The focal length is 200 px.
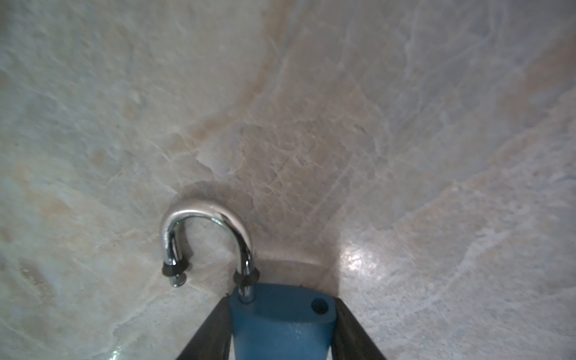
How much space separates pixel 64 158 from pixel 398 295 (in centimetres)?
14.7

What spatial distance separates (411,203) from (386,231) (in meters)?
0.013

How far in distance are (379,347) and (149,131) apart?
143 mm

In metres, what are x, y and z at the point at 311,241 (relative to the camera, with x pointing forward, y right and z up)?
(0.082, 0.014, -0.019)

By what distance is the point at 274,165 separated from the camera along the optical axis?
7.1cm

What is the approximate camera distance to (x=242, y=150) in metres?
0.069

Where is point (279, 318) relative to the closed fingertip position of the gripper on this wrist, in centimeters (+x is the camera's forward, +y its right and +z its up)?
(-1.6, 0.1, 0.5)

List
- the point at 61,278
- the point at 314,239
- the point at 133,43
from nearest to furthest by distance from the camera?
the point at 133,43, the point at 314,239, the point at 61,278

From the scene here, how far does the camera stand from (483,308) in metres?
0.090

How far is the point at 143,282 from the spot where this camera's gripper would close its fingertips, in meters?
0.066

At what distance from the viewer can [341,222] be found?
7.8 centimetres

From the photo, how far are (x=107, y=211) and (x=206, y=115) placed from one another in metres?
0.060

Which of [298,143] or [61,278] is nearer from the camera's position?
[298,143]

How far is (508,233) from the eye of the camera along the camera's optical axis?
74 mm

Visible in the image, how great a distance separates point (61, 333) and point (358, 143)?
0.195 meters

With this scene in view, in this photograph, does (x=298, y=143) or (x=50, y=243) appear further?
(x=50, y=243)

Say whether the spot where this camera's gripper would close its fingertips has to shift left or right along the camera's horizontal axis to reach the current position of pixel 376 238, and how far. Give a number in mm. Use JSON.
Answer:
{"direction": "right", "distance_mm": 40}

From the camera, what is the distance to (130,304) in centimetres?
10.7

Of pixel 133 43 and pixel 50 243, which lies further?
pixel 50 243

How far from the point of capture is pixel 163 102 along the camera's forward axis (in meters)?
0.065

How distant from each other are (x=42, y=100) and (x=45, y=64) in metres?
0.012

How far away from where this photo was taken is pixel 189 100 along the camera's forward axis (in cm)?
6.4

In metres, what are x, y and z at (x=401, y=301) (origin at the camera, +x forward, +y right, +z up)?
(0.092, 0.057, -0.047)

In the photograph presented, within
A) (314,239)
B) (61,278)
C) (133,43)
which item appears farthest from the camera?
(61,278)

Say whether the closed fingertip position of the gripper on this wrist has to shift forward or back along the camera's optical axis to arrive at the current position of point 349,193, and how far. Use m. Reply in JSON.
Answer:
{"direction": "back", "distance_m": 0.021}

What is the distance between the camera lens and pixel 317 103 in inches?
2.43

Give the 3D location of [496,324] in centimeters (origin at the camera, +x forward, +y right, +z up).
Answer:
(9.4, 10.3, -5.8)
